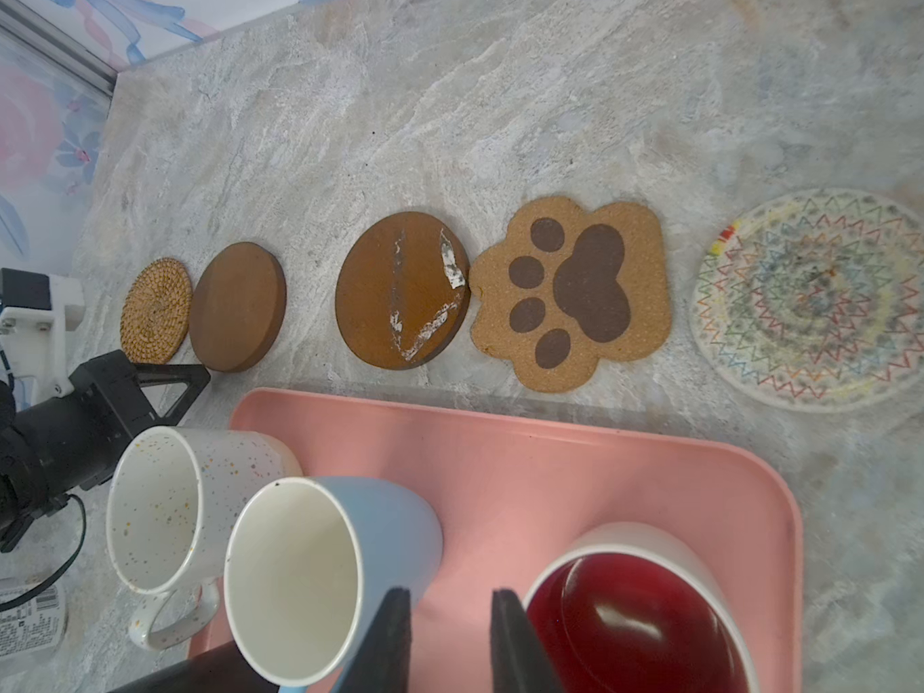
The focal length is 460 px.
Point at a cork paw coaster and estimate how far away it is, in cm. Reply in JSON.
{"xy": [572, 287], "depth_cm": 28.6}
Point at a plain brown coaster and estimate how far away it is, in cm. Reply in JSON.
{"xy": [400, 287], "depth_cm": 33.7}
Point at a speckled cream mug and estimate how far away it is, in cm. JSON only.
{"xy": [206, 493], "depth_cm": 25.9}
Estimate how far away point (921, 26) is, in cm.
23.5
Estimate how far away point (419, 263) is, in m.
0.334
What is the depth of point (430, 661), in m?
0.280
